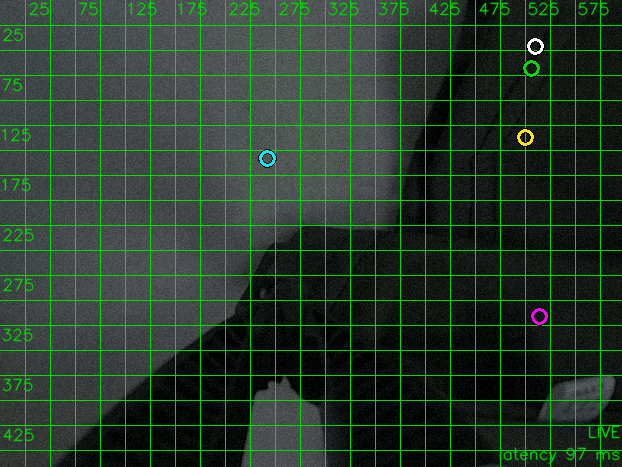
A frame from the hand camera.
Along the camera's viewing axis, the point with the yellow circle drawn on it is 0.134m out.
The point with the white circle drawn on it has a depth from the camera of 0.126m.
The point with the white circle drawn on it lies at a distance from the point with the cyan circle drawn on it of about 0.067m.
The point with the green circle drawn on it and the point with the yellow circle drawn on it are 0.016m apart.
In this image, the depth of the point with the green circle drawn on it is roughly 0.128m.
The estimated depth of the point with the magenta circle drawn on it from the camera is 0.145m.
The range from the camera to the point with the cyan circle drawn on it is 0.143m.
